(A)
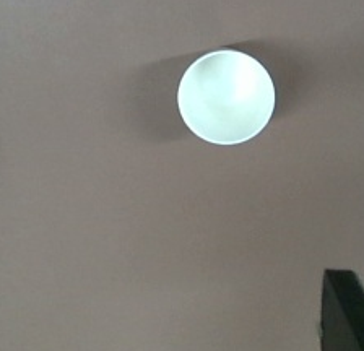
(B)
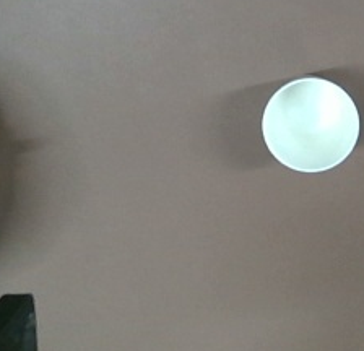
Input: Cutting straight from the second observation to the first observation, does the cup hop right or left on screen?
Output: Left
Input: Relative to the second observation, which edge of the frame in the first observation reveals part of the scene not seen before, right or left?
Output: Right
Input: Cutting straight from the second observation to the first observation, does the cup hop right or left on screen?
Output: Left
